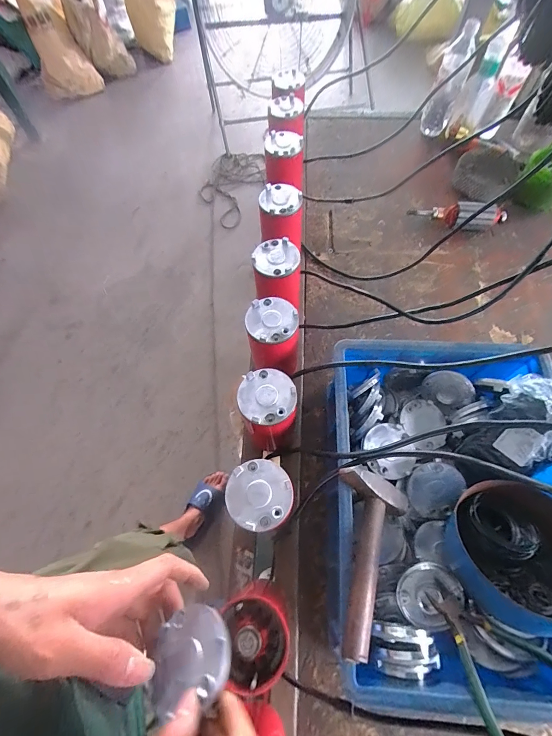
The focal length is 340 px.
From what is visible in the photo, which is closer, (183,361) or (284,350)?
(284,350)

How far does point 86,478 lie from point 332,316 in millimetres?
1259

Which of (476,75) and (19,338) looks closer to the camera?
(476,75)

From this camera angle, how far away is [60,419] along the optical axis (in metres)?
1.524

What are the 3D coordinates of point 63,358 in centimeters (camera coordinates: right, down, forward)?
(-100.5, -4.3, 160.7)

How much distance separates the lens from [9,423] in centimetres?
153.6

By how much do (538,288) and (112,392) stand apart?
5.095ft

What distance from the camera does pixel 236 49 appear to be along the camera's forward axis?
2131 millimetres

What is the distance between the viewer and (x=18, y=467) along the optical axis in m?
1.439

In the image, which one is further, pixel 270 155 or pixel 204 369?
pixel 204 369

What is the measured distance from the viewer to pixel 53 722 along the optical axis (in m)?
0.228

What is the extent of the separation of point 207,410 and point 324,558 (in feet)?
3.410

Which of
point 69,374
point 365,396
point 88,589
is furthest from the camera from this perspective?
point 69,374

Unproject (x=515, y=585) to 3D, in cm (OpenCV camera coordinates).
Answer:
(26.6, 24.2, 37.8)

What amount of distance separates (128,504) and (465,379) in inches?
50.45

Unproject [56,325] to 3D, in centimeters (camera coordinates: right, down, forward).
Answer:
(-114.0, -22.2, 176.1)

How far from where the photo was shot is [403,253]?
2.577 ft

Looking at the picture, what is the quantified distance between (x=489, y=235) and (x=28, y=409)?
1869mm

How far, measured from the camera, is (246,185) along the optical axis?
6.938ft

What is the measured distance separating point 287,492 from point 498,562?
0.253 meters

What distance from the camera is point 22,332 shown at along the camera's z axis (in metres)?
1.754

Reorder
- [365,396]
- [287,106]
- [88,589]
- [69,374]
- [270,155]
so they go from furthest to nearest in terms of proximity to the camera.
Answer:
[69,374]
[287,106]
[270,155]
[365,396]
[88,589]

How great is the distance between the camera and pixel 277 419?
1.385 feet
